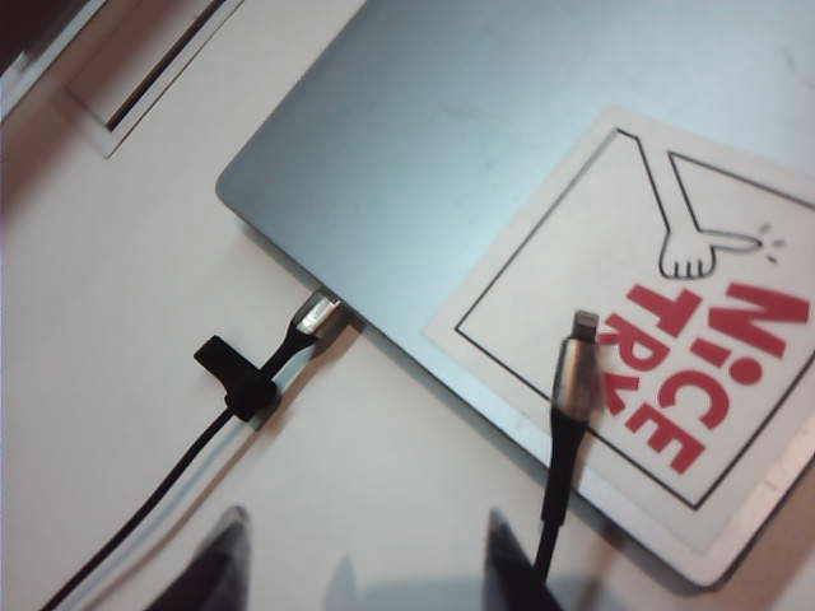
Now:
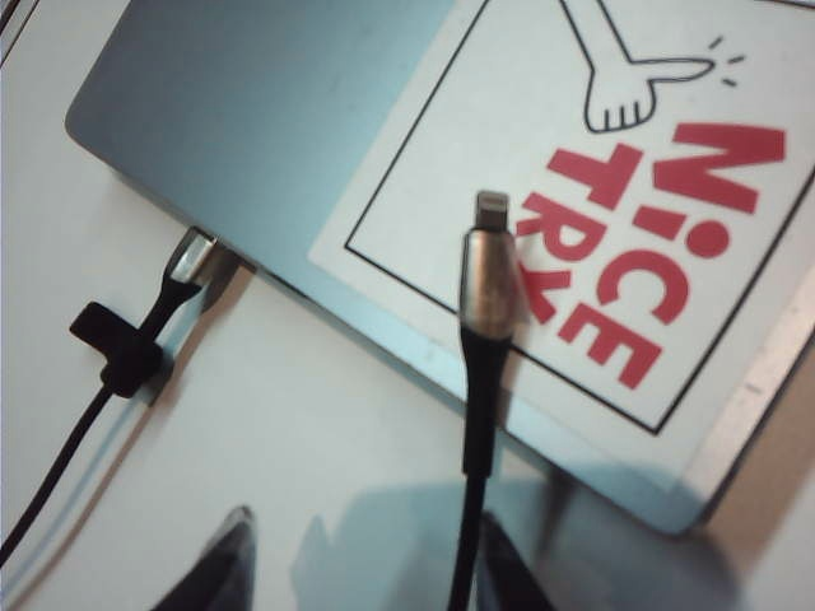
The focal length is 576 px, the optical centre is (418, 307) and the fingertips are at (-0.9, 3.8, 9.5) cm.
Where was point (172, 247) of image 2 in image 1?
[297, 302]
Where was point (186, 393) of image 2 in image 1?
[290, 424]
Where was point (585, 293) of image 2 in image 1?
[649, 396]
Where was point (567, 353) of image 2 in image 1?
[631, 439]
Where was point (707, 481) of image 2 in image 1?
[731, 548]
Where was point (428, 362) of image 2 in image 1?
[518, 430]
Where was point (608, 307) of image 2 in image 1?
[666, 409]
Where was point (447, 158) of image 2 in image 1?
[547, 276]
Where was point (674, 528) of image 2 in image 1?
[703, 581]
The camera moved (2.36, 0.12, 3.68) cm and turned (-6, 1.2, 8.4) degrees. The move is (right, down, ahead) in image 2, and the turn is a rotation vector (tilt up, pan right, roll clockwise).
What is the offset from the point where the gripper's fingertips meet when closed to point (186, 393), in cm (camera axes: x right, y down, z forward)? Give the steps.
In image 1: (290, 424)
Lens distortion: small
Without the rotation = (290, 424) rotated by (6, -1.2, -8.4) degrees = (294, 381)
Parallax in x = 294 - 186 = 108 px
Pixels from centre = 294 - 418 = -124 px
Depth = (focal length × move right - pixels from centre × move ahead) / parallax = (576 × 2.36 - (-124) × 3.68) / 108 = (1359.36 - (-456.32)) / 108 = 1815.68 / 108 = 16.8 cm
Right of the camera = (x - centre x) × depth / focal length = (186 - 418) × 16.8 / 576 = -6.8 cm
Down from the camera = (y - centre y) × depth / focal length = (393 - 307) × 16.8 / 576 = 2.5 cm
From the fingertips = (right, down, depth) - fingertips = (-6.8, 2.5, 16.8) - (-0.9, 3.8, 9.5) = (-5.9, -1.3, 7.3) cm
If I closed now, would that point be between the fingertips? no
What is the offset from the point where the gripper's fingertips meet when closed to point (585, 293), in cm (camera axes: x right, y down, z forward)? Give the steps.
In image 1: (649, 396)
Lens distortion: small
Without the rotation = (649, 396) rotated by (6, -1.2, -8.4) degrees = (639, 302)
Parallax in x = 639 - 585 = 54 px
Pixels from centre = 639 - 418 = 221 px
Depth = (focal length × move right - pixels from centre × move ahead) / parallax = (576 × 2.36 - 221 × 3.68) / 54 = (1359.36 - 813.28) / 54 = 546.08 / 54 = 10.1 cm
Right of the camera = (x - centre x) × depth / focal length = (585 - 418) × 10.1 / 576 = 2.9 cm
Down from the camera = (y - centre y) × depth / focal length = (293 - 307) × 10.1 / 576 = -0.2 cm
From the fingertips = (right, down, depth) - fingertips = (2.9, -0.2, 10.1) - (-0.9, 3.8, 9.5) = (3.8, -4.0, 0.6) cm
If I closed now, would that point be between the fingertips? no
